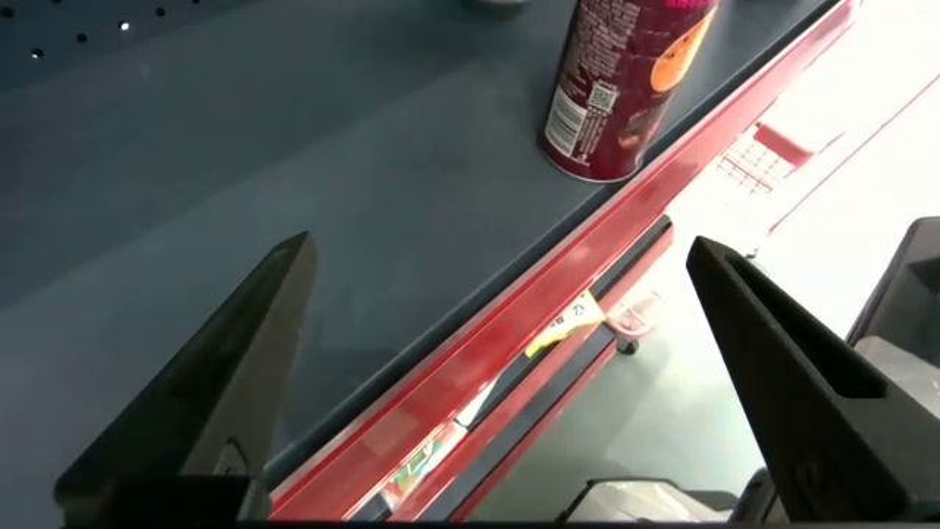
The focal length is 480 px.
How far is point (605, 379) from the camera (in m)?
1.209
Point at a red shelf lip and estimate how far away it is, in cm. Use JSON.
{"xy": [344, 475], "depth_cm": 19.8}
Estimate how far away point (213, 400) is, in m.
0.074
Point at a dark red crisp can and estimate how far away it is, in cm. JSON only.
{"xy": [635, 37], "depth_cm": 21.7}
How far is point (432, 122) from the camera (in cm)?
30.0
